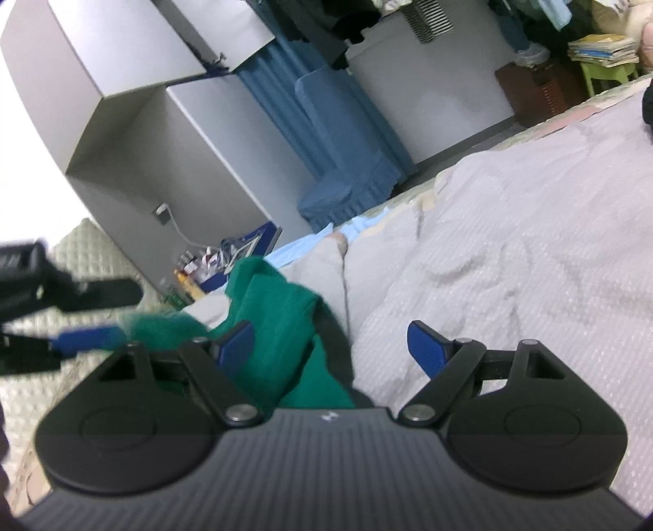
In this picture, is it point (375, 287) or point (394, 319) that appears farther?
point (375, 287)

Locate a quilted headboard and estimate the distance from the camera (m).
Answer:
(101,261), 0.906 m

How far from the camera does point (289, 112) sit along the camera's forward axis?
189.1 cm

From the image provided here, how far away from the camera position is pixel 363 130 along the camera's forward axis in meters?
1.406

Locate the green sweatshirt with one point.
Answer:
(281, 326)

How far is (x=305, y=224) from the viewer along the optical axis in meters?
1.676

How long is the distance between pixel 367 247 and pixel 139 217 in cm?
118.7

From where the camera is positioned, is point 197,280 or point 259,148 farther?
point 259,148

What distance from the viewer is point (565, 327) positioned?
0.511ft

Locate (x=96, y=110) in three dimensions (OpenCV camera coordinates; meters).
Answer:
(-0.829, -0.514, 0.713)

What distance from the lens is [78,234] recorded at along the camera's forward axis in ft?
2.756

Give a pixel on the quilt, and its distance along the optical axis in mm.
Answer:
[509, 265], 219 mm

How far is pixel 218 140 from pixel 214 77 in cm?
54.4

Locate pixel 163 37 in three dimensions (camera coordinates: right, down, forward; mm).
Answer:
(-828, -1080, 1001)

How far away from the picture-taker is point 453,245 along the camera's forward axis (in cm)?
26.7

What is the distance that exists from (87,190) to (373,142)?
1.386 m

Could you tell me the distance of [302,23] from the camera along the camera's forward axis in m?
0.964

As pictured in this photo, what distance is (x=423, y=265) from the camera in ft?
0.881

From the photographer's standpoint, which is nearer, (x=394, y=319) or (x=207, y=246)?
(x=394, y=319)

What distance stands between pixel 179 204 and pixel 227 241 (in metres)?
0.314
